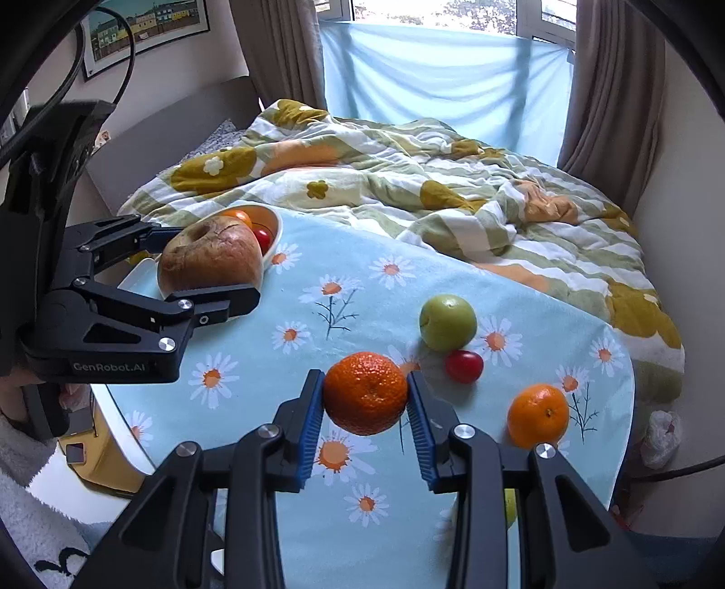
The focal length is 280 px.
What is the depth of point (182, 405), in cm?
24.6
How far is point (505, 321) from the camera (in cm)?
28.0
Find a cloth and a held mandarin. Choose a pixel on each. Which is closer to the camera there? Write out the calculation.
Cloth: at (317, 317), depth ≈ 30.4 cm
Held mandarin: at (366, 393), depth ≈ 10.9 cm
Compare the depths: 10.9 < 30.4
Closer: held mandarin
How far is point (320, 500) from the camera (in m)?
0.19
